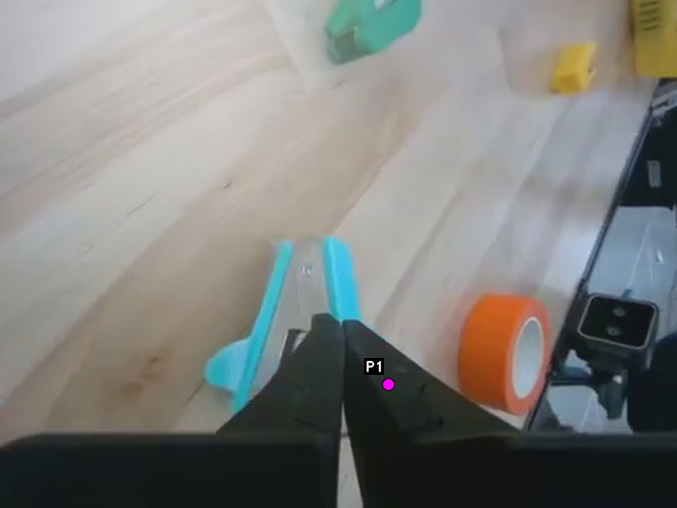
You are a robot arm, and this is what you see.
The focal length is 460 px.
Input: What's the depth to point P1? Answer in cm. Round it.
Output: Approx. 7 centimetres
